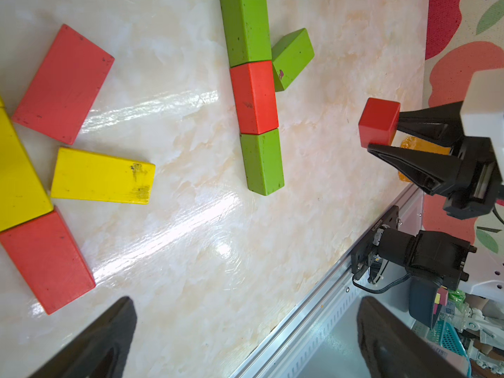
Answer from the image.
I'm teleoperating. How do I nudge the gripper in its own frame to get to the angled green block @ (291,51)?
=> 0.043 m to the right; 0.084 m up; 0.199 m forward
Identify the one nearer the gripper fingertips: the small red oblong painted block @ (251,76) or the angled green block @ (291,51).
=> small red oblong painted block
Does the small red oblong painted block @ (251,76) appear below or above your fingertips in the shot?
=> above
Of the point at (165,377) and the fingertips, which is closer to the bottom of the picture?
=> the point at (165,377)
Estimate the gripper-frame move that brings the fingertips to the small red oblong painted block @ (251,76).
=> 0.003 m to the right; 0.066 m up; 0.161 m forward
